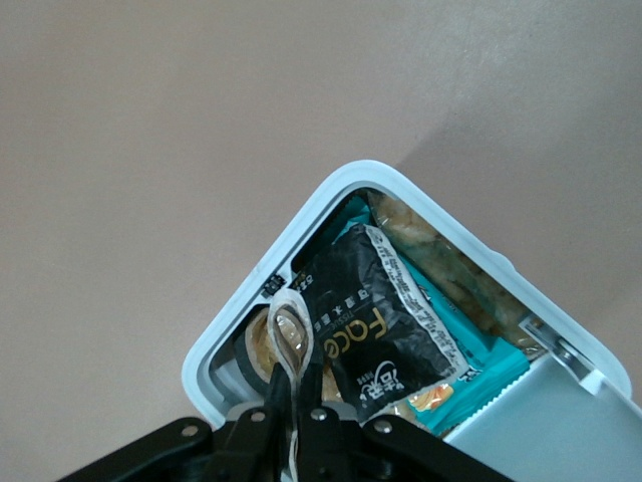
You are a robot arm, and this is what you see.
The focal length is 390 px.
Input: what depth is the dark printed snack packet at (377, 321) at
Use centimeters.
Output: 16.2 cm
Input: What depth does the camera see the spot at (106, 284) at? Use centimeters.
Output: 33.6 cm
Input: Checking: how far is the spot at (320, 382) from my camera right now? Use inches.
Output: 5.7 in
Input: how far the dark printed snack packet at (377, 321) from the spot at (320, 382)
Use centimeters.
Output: 3.5 cm
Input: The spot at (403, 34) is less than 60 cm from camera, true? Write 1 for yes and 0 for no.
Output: 1
